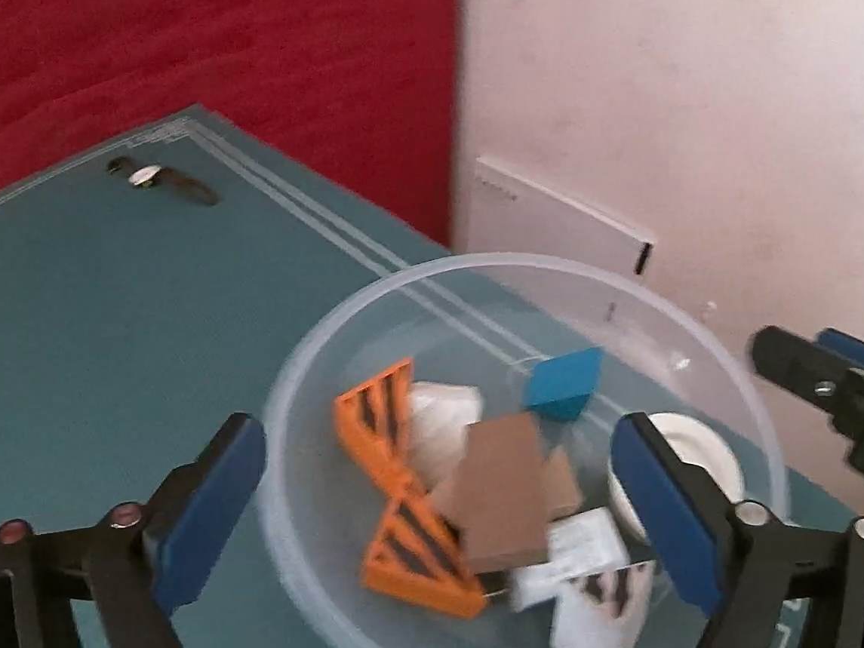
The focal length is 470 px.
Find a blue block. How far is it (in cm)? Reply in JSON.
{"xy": [564, 386], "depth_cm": 20.6}
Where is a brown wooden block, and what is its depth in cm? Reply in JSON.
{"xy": [504, 492], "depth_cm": 14.4}
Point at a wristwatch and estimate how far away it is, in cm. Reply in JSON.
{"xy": [161, 176], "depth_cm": 35.8}
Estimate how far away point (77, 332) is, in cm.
22.7
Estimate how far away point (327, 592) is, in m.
0.119
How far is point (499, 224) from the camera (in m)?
0.954
